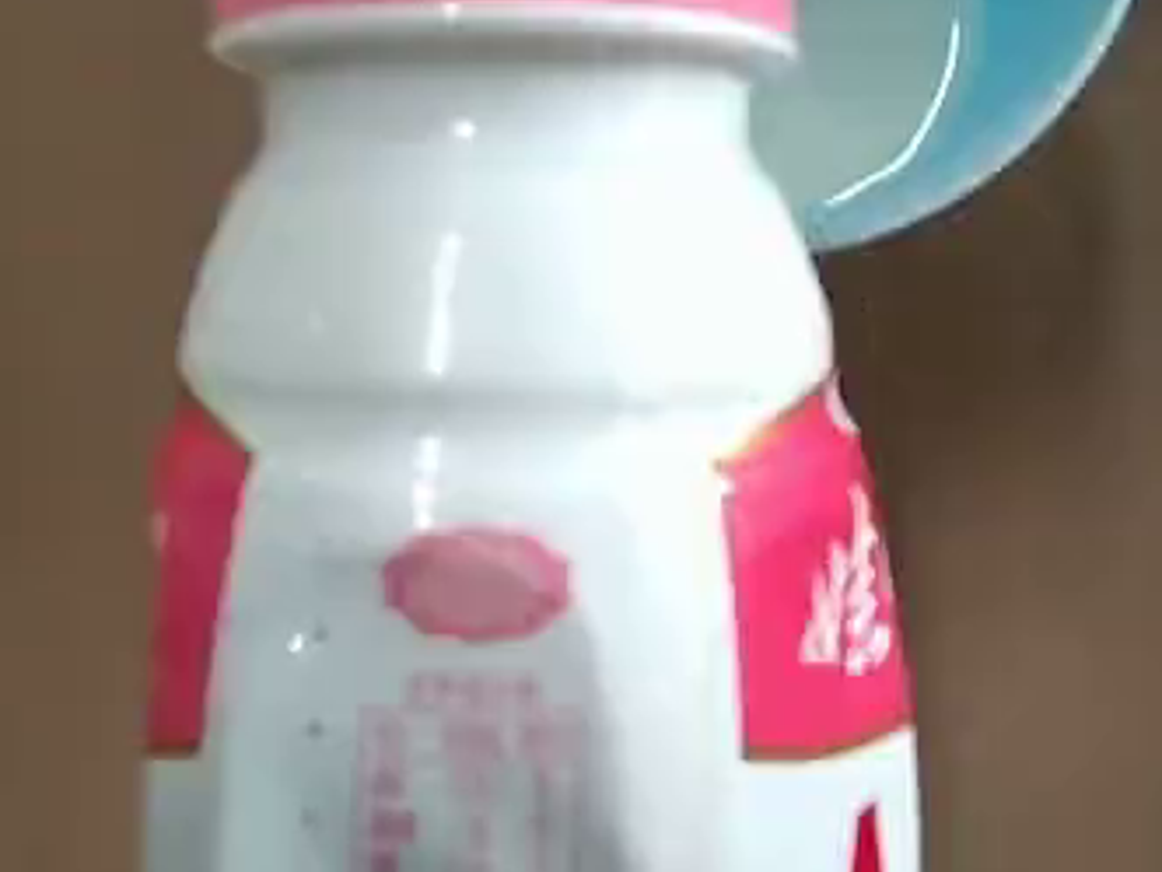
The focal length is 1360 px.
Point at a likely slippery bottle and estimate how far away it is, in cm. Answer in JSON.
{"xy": [533, 793], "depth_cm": 8.4}
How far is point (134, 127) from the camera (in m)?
0.23
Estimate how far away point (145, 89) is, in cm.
22.5
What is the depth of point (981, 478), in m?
0.21
